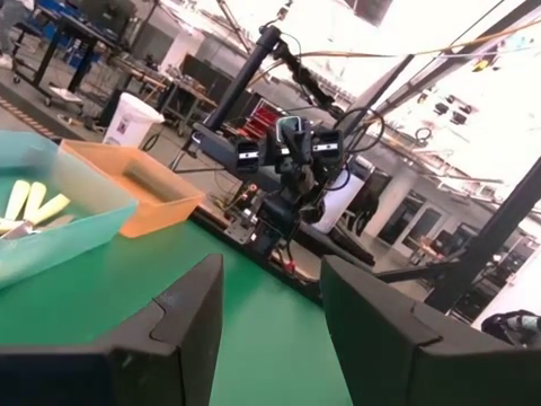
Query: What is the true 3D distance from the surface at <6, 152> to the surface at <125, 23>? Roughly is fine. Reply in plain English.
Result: 3.8 metres
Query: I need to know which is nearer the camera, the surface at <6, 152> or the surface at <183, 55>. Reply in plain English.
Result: The surface at <6, 152>.
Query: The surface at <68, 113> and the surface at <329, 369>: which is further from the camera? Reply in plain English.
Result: The surface at <68, 113> is deeper.
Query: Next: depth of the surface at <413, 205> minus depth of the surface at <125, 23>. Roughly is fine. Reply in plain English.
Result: 0.5 metres farther.
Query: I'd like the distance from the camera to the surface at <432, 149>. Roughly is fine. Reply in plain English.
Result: It's 4.1 metres away.
